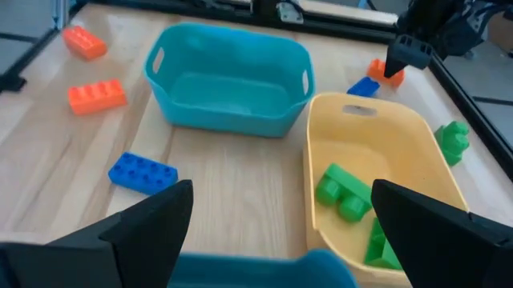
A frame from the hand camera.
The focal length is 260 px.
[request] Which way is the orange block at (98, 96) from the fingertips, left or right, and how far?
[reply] Probably 21.6 centimetres left.
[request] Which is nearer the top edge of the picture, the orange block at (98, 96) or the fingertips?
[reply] The orange block at (98, 96) is nearer the top of the picture than the fingertips.
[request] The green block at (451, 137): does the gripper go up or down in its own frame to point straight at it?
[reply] It's down in the gripper's frame.
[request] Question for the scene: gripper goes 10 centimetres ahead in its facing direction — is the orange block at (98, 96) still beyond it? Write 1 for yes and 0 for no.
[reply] 1
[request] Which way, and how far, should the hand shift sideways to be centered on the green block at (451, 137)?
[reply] It comes to 26.2 centimetres right.
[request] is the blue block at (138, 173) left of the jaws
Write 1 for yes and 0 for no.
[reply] 1
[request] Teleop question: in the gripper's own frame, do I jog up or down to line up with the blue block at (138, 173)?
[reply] Go down.
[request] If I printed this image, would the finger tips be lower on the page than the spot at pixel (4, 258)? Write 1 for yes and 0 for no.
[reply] 0.
